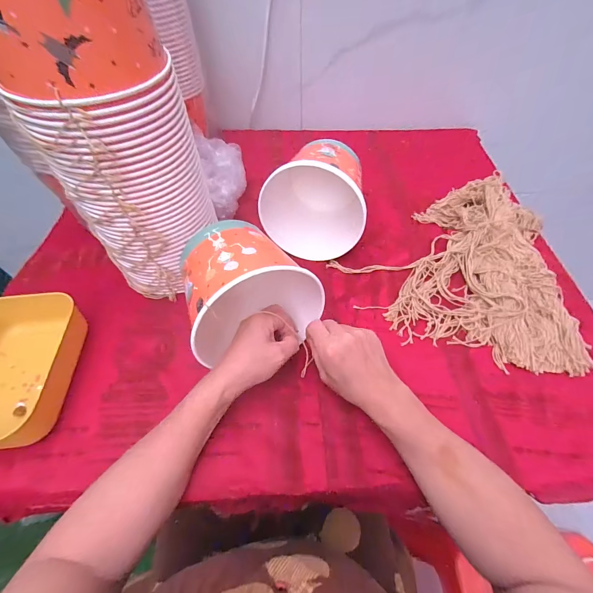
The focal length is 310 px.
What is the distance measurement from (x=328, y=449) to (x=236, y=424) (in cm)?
11.2

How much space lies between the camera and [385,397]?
32.4 centimetres

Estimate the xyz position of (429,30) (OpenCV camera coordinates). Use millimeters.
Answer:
(290, -579, 667)

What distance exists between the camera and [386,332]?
443 mm

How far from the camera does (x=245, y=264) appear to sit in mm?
318

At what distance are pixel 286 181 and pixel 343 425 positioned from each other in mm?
421

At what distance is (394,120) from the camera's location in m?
0.794

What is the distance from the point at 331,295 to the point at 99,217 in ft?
1.066

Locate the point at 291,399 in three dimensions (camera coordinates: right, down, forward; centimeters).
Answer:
(-0.6, 13.1, 38.8)

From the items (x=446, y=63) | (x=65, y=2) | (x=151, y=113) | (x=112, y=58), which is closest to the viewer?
(x=65, y=2)

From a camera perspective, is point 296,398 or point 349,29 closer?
point 296,398

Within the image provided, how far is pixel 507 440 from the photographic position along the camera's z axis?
1.187 feet

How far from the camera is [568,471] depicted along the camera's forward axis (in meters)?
0.337

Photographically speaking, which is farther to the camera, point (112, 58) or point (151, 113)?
point (151, 113)

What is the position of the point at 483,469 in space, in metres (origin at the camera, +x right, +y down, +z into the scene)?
(0.183, 0.170, 0.301)

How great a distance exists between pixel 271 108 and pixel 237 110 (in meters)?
0.087

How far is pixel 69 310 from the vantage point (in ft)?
1.322

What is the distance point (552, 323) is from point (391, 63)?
0.660m

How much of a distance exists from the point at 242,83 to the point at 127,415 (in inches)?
28.58

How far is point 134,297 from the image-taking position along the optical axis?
0.481m

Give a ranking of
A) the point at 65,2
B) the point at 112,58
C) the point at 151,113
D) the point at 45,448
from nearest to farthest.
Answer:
1. the point at 65,2
2. the point at 112,58
3. the point at 151,113
4. the point at 45,448

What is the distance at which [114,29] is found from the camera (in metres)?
0.251
